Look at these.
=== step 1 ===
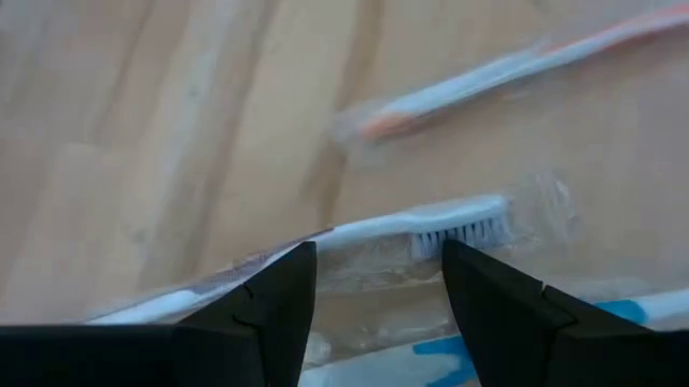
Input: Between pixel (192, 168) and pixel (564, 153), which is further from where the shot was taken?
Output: Pixel (192, 168).
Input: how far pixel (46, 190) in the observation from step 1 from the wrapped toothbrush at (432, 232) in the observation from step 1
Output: 16.4cm.
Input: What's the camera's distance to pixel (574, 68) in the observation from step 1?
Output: 10.5cm.
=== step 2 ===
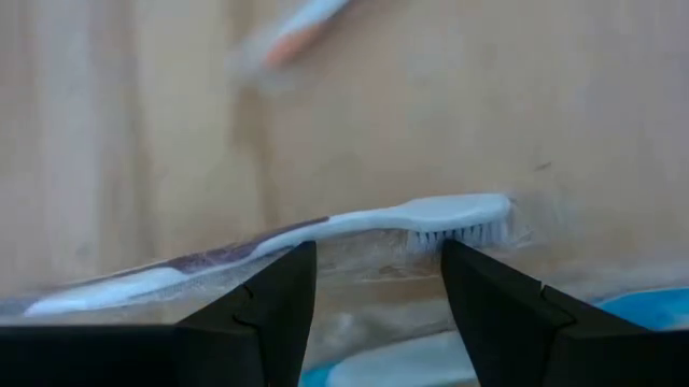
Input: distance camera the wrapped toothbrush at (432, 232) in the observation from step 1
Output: 10.2cm.
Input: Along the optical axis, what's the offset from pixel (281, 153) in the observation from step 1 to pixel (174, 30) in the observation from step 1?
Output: 2.5cm.
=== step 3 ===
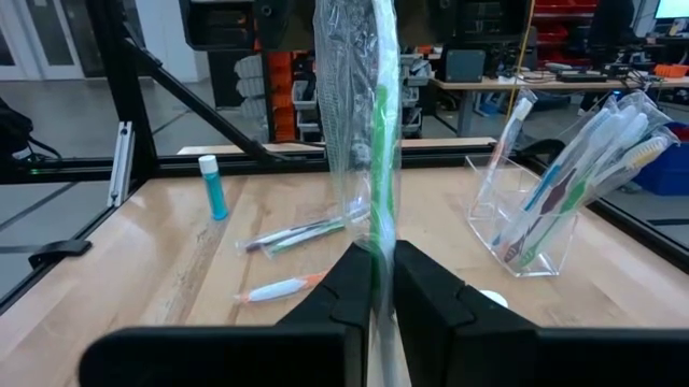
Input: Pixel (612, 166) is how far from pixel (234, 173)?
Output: 56.2cm.
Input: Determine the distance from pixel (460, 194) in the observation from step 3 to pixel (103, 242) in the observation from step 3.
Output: 52.3cm.
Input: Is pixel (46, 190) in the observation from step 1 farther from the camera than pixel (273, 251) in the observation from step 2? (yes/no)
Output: Yes.
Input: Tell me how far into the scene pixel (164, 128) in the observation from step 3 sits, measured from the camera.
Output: 376.4cm.
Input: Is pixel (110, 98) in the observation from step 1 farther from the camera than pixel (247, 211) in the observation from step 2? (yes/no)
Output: Yes.
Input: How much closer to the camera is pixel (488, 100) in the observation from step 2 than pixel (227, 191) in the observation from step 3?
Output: 48.0cm.
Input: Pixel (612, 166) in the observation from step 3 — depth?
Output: 31.9cm.
